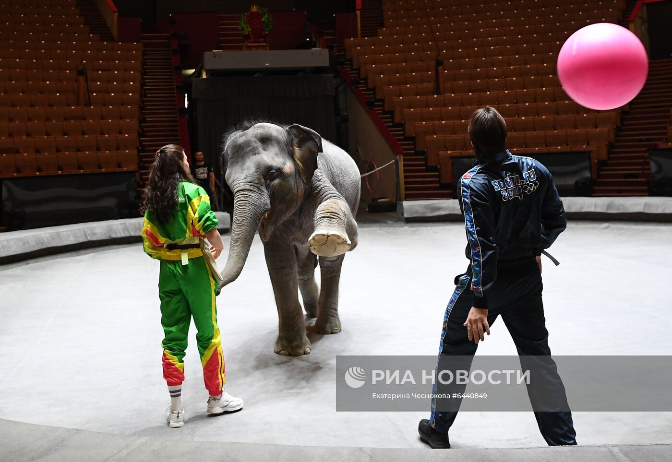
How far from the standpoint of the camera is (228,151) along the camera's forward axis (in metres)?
3.75

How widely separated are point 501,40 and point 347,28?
4.89 metres

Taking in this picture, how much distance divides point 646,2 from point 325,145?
1477 cm

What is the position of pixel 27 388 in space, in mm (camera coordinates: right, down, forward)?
(-1739, 889, 3664)

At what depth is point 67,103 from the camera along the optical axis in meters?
13.1

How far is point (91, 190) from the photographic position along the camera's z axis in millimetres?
10328

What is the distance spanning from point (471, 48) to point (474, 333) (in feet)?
46.7

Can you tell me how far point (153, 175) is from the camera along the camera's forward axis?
312 cm

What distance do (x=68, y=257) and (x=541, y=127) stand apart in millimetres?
8634

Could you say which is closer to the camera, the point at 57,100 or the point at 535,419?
the point at 535,419

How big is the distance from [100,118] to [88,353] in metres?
9.37

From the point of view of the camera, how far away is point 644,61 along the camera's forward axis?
14.7ft

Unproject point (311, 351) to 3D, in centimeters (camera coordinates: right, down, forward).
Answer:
(-16, 78, 423)

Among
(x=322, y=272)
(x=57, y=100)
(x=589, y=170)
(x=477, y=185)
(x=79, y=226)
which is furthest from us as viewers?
(x=57, y=100)

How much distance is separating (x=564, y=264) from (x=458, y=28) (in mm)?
11091

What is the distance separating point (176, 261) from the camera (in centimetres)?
312

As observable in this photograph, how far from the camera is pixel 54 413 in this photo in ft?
10.8

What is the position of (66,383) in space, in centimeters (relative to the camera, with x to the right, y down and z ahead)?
(-155, 88, 375)

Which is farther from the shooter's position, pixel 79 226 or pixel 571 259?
pixel 79 226

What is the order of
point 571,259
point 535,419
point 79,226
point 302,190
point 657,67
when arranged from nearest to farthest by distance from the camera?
point 535,419 → point 302,190 → point 571,259 → point 79,226 → point 657,67

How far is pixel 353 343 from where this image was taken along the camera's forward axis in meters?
4.37

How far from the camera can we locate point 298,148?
392cm

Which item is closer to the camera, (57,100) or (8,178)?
(8,178)
